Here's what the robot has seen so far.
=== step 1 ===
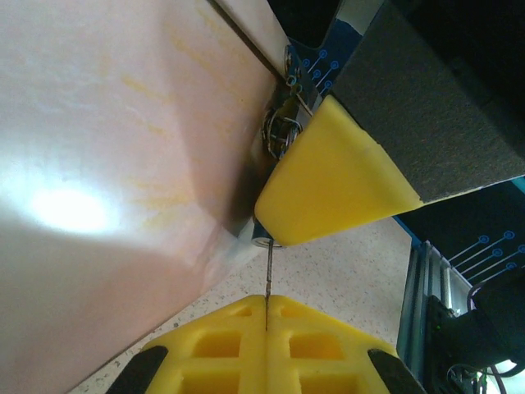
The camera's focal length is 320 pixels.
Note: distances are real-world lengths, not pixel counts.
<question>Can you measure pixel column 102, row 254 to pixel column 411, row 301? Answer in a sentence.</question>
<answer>Going straight from pixel column 102, row 254 to pixel column 411, row 301 covers 51.0 cm.</answer>
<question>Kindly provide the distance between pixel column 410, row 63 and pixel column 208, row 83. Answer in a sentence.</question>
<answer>A string stretched from pixel column 410, row 63 to pixel column 208, row 83 would measure 5.1 cm.</answer>
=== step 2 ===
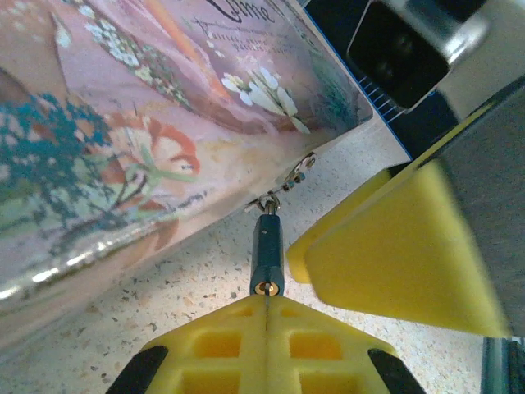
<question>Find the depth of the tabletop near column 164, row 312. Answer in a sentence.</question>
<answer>Relative to the camera, the tabletop near column 164, row 312 sits at a depth of 13.6 cm.</answer>
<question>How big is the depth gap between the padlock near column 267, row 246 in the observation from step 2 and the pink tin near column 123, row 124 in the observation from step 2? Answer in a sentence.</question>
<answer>The difference in camera distance, the padlock near column 267, row 246 in the observation from step 2 minus the pink tin near column 123, row 124 in the observation from step 2, is 4.0 cm.</answer>
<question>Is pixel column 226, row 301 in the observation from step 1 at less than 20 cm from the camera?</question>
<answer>no</answer>
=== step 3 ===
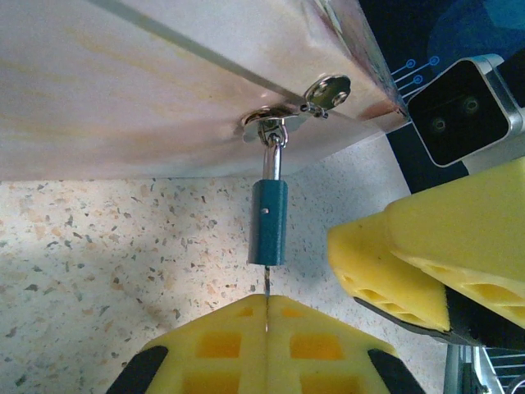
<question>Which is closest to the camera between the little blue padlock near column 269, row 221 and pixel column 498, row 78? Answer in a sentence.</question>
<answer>Comparing how far the little blue padlock near column 269, row 221 and pixel column 498, row 78 are from the camera, the nearer is the little blue padlock near column 269, row 221.</answer>
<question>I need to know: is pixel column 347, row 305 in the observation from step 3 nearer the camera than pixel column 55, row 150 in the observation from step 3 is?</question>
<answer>no</answer>
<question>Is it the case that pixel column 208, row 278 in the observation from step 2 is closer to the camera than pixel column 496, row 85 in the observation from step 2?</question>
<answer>no</answer>
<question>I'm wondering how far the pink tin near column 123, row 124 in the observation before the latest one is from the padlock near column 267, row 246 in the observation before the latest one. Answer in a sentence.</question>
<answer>In the real scene, the padlock near column 267, row 246 in the observation before the latest one and the pink tin near column 123, row 124 in the observation before the latest one are separated by 6.0 cm, point to point.</answer>
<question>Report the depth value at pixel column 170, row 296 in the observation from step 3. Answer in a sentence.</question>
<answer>The depth at pixel column 170, row 296 in the observation from step 3 is 11.5 cm.</answer>
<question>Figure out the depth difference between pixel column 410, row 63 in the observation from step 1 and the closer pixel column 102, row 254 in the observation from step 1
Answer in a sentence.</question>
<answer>Measured from the camera, pixel column 410, row 63 in the observation from step 1 sits behind pixel column 102, row 254 in the observation from step 1 by 2.8 cm.</answer>
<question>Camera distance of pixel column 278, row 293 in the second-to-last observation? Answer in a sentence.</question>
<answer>Looking through the camera, pixel column 278, row 293 in the second-to-last observation is about 9.9 cm away.</answer>
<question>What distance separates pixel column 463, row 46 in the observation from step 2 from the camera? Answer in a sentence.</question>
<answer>The distance between the lens and pixel column 463, row 46 in the observation from step 2 is 11.0 cm.</answer>
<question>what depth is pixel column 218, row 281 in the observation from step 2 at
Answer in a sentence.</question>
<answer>The camera sees pixel column 218, row 281 in the observation from step 2 at a depth of 16.3 cm.</answer>
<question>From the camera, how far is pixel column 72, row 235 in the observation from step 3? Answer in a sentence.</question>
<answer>The camera is separated from pixel column 72, row 235 in the observation from step 3 by 9.6 cm.</answer>
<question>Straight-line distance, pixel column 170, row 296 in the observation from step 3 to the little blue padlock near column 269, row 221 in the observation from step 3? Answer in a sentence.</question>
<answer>Between pixel column 170, row 296 in the observation from step 3 and the little blue padlock near column 269, row 221 in the observation from step 3, the distance is 5.2 cm.</answer>
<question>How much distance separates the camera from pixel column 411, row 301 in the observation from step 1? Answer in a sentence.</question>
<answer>The camera sees pixel column 411, row 301 in the observation from step 1 at a depth of 47.2 cm.</answer>
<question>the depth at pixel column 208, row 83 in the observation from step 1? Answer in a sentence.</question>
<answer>From the lens, pixel column 208, row 83 in the observation from step 1 is about 6.5 cm away.</answer>
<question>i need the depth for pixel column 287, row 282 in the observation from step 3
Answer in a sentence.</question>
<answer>The camera is separated from pixel column 287, row 282 in the observation from step 3 by 17.6 cm.</answer>
